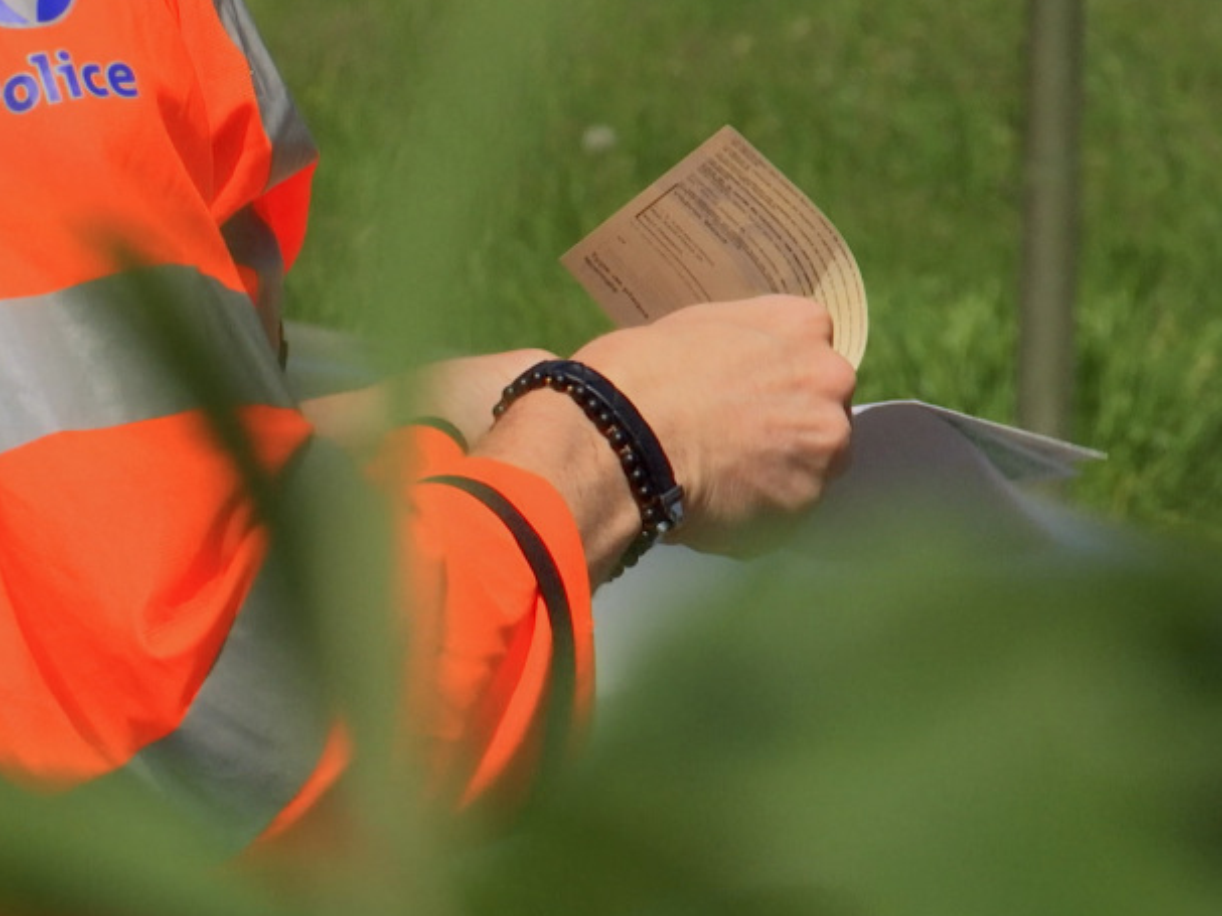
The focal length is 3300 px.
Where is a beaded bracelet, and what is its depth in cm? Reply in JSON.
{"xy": [621, 439], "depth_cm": 119.2}
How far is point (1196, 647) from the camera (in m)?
0.55
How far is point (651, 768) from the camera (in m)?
0.55
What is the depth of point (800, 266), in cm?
131.9
